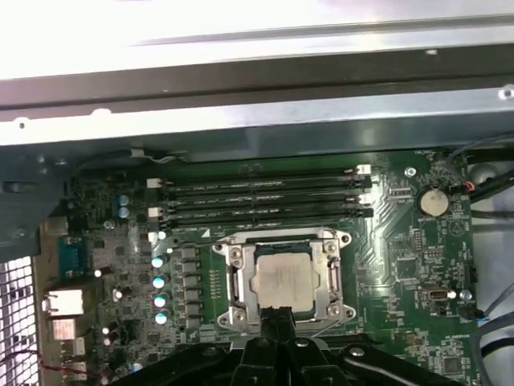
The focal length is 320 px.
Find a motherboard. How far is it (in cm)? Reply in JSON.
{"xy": [356, 241], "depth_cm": 23.7}
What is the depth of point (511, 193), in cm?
25.3
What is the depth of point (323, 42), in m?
0.261
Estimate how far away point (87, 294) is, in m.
0.217
